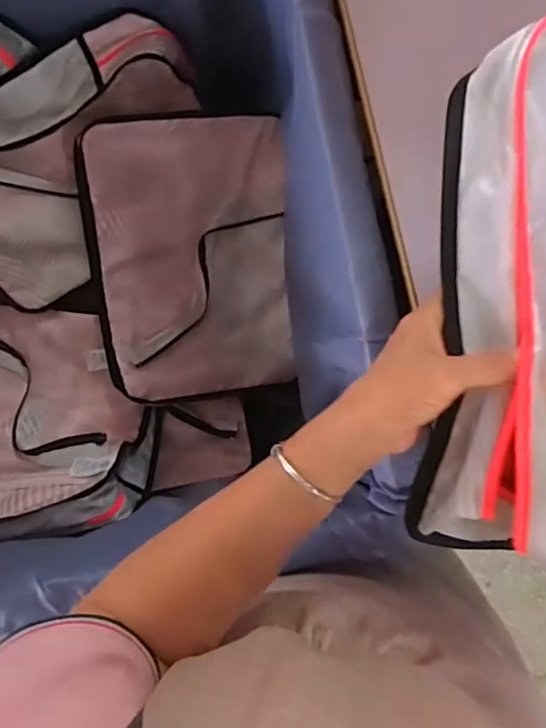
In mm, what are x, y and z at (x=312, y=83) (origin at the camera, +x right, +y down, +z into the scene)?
(39, -282, 544)

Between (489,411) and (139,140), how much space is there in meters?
0.735

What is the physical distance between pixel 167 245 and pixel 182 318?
0.129 metres

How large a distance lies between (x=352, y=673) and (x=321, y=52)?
53.3 centimetres

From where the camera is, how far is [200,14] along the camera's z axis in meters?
0.848

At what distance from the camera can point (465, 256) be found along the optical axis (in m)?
0.357

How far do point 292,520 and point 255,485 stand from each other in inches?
1.24

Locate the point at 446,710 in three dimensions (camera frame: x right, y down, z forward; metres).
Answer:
(0.079, 0.158, 0.247)

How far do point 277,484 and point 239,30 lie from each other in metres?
0.824

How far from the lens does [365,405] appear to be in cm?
32.8

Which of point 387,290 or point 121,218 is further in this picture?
point 121,218

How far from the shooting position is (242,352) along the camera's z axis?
1013mm

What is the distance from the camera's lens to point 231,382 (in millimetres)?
974

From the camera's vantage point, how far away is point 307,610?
395mm

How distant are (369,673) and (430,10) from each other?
72.5 centimetres

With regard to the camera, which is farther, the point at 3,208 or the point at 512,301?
the point at 3,208

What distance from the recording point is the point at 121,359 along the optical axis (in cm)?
93.6

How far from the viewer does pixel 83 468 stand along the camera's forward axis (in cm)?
84.3

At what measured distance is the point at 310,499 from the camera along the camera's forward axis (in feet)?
1.111

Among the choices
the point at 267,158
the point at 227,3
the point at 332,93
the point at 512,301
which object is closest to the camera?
the point at 512,301

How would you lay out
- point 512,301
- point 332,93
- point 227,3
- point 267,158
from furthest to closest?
point 267,158, point 227,3, point 332,93, point 512,301

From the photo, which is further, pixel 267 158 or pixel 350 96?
pixel 267 158

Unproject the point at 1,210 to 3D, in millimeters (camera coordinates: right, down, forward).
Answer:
(-452, -256, 902)
